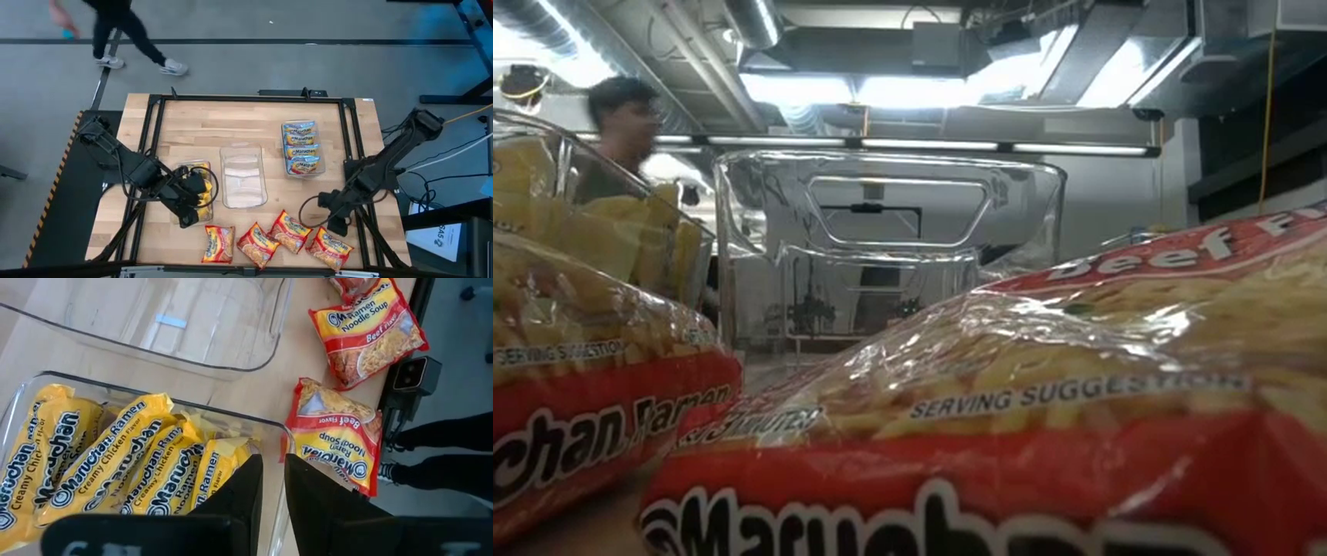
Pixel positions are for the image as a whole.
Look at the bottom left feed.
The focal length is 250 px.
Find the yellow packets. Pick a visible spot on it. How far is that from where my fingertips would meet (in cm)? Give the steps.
Where the fingertips would meet: pixel (271, 463), depth ≈ 11.0 cm
Yellow packets: pixel (115, 467), depth ≈ 20.1 cm
Ahead = object depth - fingertip depth = 20.1 - 11.0 = 9.1 cm
Right of the fingertips ≈ -11.8 cm
Down from the fingertips ≈ 2.0 cm
Straight-line distance = √(ahead² + right² + down²) = √(9.1² + (-11.8)² + 2.0²) = 15.0 cm
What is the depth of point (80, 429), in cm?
21.6
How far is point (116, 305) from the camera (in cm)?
30.8
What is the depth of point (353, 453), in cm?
30.0
